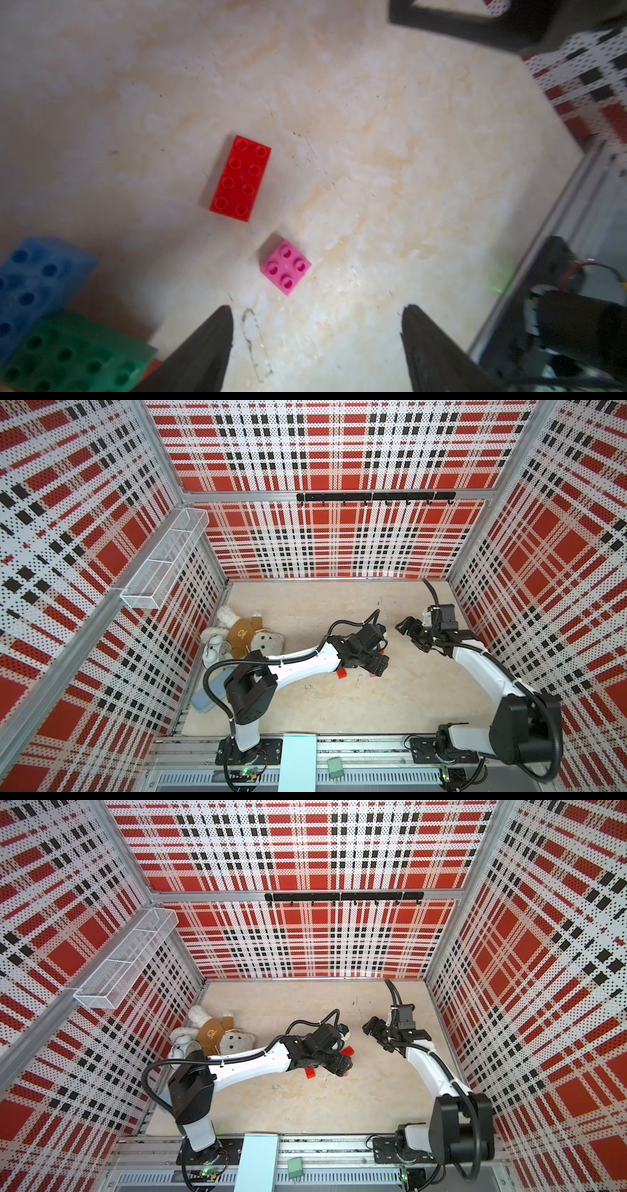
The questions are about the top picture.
Input: In gripper-forward terms, how far away is the small pink studded square brick at (286, 266) from the tips in inches? Answer in JSON.
Output: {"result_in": 3.0}
Input: what in-plane offset gets the end effector aligned with the loose red studded oblong brick at (240, 178) in the wrist cam view
[inches] Answer in JSON. Positive means right and down.
Output: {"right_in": -2.5, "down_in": -0.6}
Input: How much more must the gripper move forward for its fingers to be level with the loose red studded oblong brick at (240, 178) in inches? Answer in JSON.
Output: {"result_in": 4.3}
Input: Verify: TCP axis passes within 0.9 inches of the small pink studded square brick at (286, 266). Answer in JSON.
Output: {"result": false}
